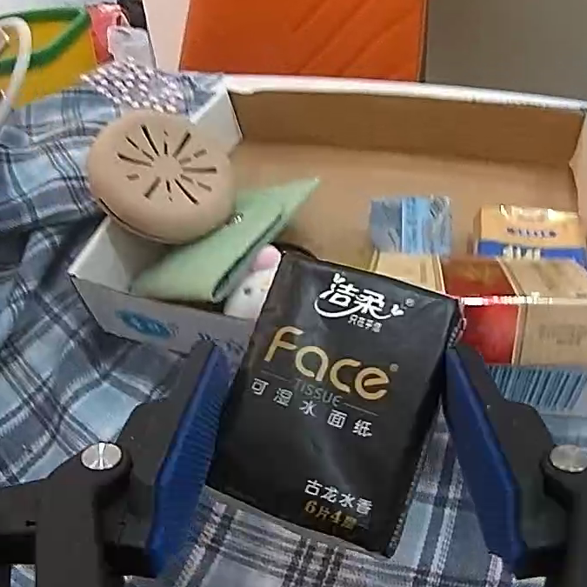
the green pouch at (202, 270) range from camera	9.1 in
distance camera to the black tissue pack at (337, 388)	4.5 in
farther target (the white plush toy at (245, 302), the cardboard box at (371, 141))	the cardboard box
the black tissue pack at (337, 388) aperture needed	1.7 in
